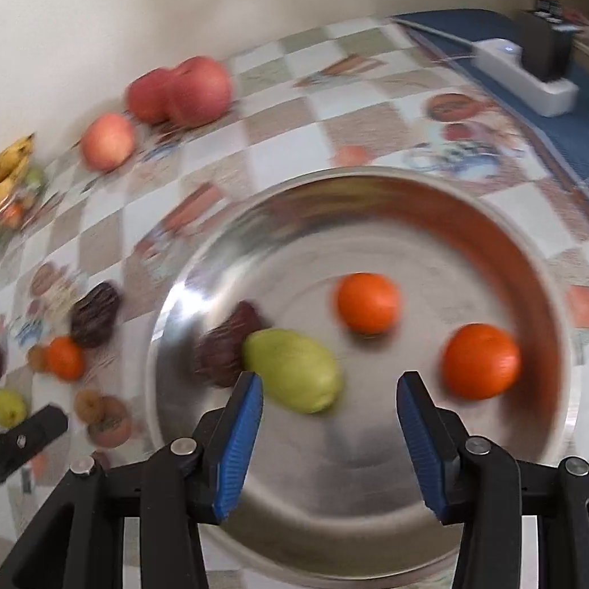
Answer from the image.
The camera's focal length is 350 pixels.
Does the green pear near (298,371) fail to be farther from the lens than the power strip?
yes

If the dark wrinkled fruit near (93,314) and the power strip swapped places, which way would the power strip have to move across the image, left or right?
left

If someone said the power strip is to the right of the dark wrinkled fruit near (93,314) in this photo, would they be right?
yes

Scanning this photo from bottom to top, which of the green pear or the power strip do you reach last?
the power strip

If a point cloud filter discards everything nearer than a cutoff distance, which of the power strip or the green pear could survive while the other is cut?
the power strip

